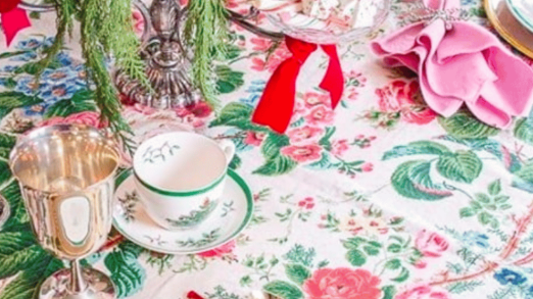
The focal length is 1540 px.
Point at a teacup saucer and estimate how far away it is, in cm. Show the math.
Position in the image: (187, 237)
Endpoints: (112, 220), (251, 216)
Size in the image = sqrt((251 - 112)^2 + (220 - 216)^2) = 139 px
Actual size ≈ 13.4 cm
Depth = focal length * actual size / size in the image = 1540 * 13.4 / 139 = 148.5 cm
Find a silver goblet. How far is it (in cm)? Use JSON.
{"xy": [68, 211], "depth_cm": 132.2}
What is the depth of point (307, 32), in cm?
156.4
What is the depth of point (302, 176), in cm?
156.5
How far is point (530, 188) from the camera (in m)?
1.542
